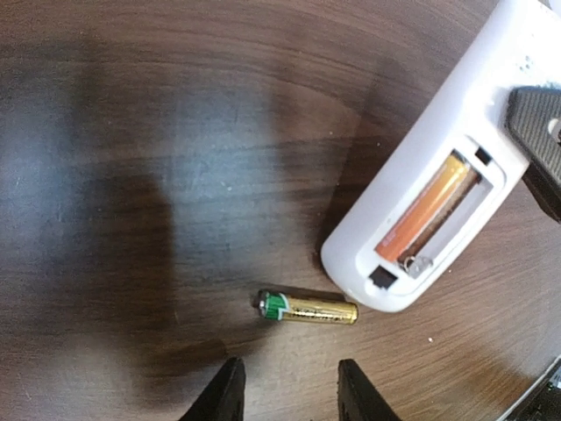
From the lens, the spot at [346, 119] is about 0.125 meters away.
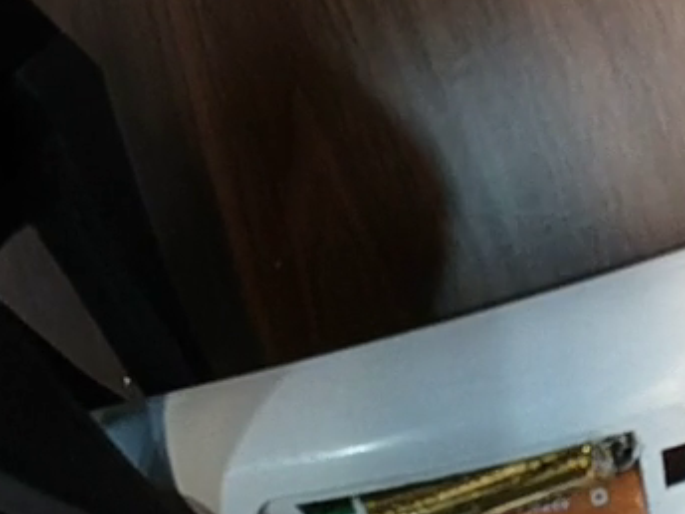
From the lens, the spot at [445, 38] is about 0.111 meters away.
